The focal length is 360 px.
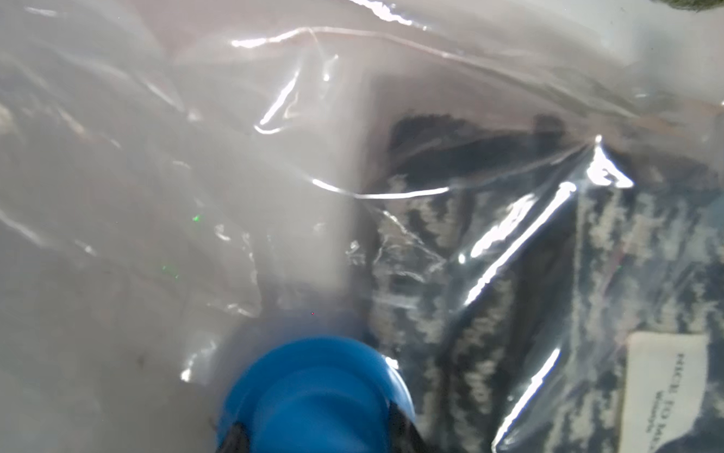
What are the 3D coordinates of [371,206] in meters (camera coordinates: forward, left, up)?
(0.110, -0.002, 0.006)

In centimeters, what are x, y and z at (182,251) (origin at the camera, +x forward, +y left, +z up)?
(8.5, 4.4, -0.6)

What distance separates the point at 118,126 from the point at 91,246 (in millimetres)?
25

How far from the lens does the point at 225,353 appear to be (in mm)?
92

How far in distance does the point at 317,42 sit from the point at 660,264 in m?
0.12

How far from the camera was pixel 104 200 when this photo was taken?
2.93 inches

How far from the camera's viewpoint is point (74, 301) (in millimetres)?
73

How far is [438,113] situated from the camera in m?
0.12

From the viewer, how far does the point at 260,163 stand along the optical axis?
93 mm

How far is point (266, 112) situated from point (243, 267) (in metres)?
0.04

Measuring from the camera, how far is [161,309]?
0.08m

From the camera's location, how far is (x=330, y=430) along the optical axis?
8.3 cm

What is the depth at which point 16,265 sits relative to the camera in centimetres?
6.7

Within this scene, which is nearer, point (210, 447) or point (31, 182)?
point (31, 182)
